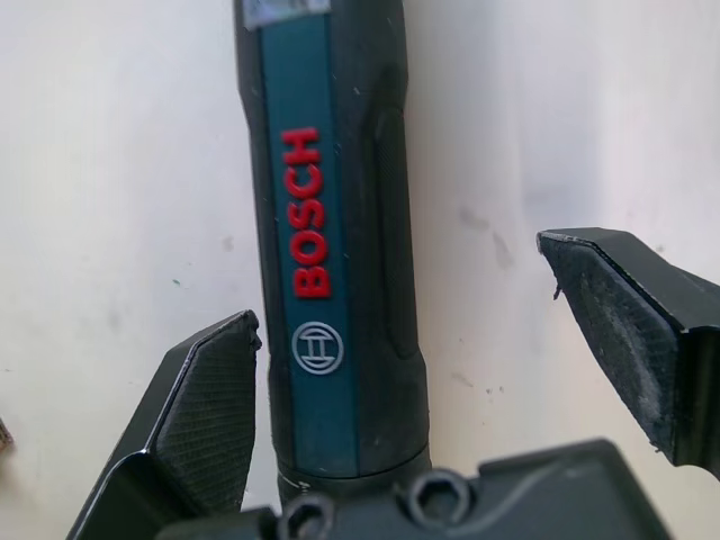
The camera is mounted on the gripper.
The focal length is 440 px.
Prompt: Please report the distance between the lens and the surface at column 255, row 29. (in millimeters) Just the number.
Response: 88

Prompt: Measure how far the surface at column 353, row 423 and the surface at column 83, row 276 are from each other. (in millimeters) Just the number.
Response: 95

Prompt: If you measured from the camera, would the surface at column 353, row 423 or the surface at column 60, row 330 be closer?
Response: surface at column 353, row 423

